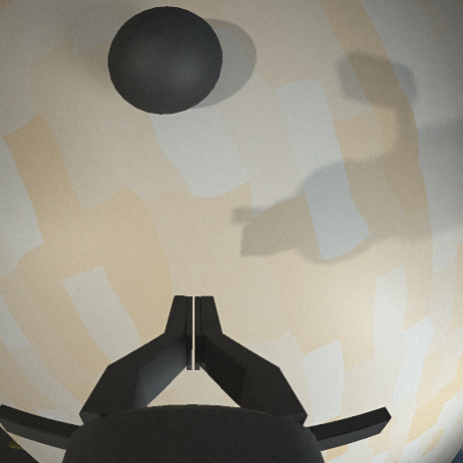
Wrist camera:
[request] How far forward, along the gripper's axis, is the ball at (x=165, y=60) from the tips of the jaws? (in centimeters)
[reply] Approx. 1.2 centimeters.
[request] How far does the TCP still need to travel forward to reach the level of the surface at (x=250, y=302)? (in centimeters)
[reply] The surface at (x=250, y=302) is 6.5 centimeters ahead.
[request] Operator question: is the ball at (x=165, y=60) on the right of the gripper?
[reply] No.
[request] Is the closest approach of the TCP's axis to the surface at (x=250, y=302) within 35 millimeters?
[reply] No.
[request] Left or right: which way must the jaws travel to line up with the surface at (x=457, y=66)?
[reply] Confirmed: right.
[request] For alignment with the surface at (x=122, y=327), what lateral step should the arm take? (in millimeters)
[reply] Just about 62 millimeters to the left.
